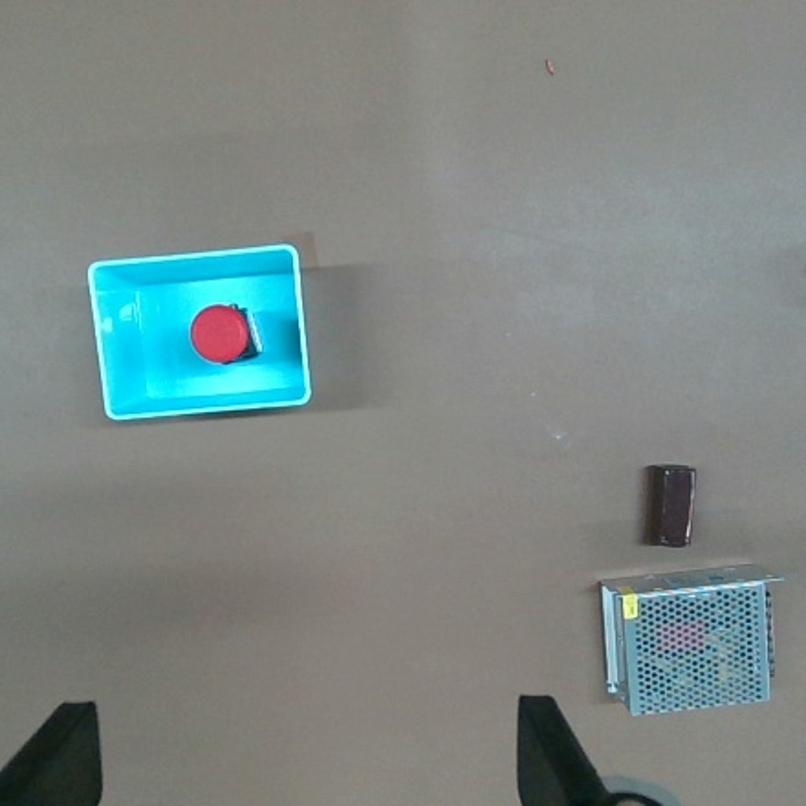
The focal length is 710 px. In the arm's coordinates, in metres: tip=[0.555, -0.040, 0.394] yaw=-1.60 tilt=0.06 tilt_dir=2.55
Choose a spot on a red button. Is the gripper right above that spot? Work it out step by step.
Red button: pixel (218, 330)
Going straight down, the gripper lands at: (360, 457)
Offset right in the image ≈ -0.090 m
Offset up in the image ≈ 0.098 m
Image right, in the arm's axes = (cos(yaw), sin(yaw)) = (cos(-1.60), sin(-1.60)) = (-0.029, -1.000)
Image up, in the arm's axes = (-sin(yaw), cos(yaw)) = (1.000, -0.029)
Move = offset right * image right + offset up * image up = -0.090 * (-0.029, -1.000) + 0.098 * (1.000, -0.029) = (0.101, 0.087) m
New position = tip + move = (0.555, -0.040) + (0.101, 0.087) = (0.656, 0.047) m
Distance to move = sqrt(0.101^2 + 0.087^2) = 0.133 m
Lined up (within 0.02 m)? 0.133 >= 0.02, so no
